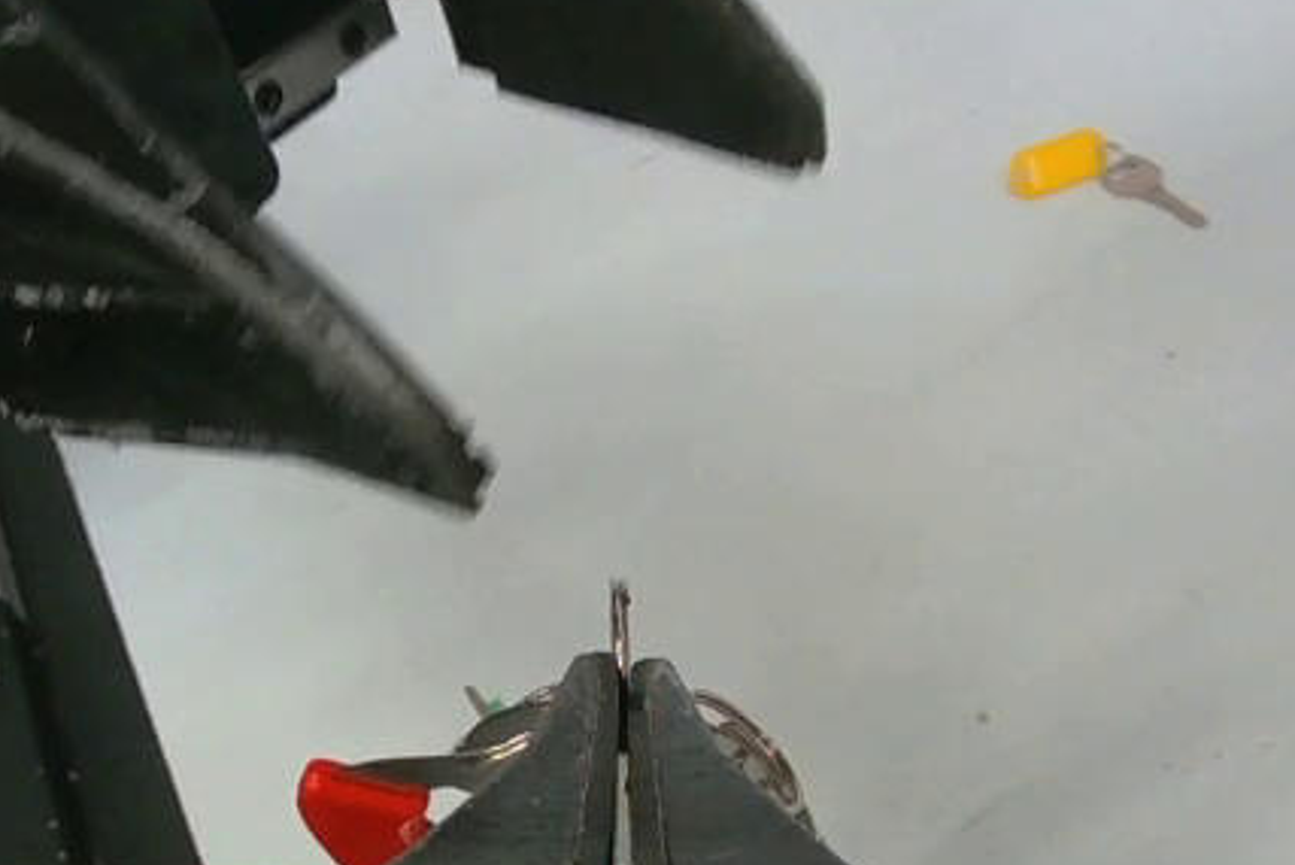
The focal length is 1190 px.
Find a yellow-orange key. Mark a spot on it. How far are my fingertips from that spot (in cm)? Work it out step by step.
Where the fingertips would meet: at (626, 682), depth ~ 14.9 cm
Yellow-orange key: at (1062, 162), depth ~ 53.1 cm
Ahead = object depth - fingertip depth = 53.1 - 14.9 = 38.2 cm
Right of the fingertips ~ 19.3 cm
Down from the fingertips ~ -19.0 cm
Total distance = sqrt(ahead**2 + right**2 + down**2) = sqrt(38.2**2 + 19.3**2 + (-19.0)**2) = 46.8 cm
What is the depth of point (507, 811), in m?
0.094
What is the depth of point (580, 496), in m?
0.474
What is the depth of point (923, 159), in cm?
55.9
